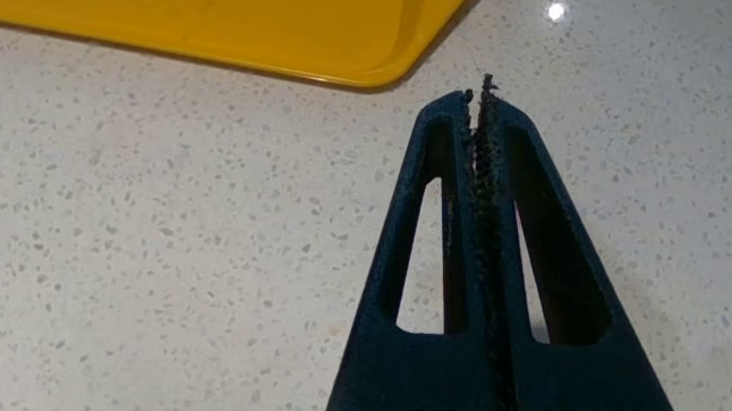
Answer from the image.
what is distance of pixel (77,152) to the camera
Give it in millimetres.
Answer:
312 mm
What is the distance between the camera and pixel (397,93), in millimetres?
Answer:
320 mm
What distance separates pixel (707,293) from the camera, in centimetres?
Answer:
28.7 cm
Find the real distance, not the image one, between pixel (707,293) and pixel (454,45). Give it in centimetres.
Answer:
14.9 cm
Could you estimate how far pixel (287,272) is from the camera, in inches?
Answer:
11.6 in
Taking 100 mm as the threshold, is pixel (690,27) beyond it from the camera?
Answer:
yes
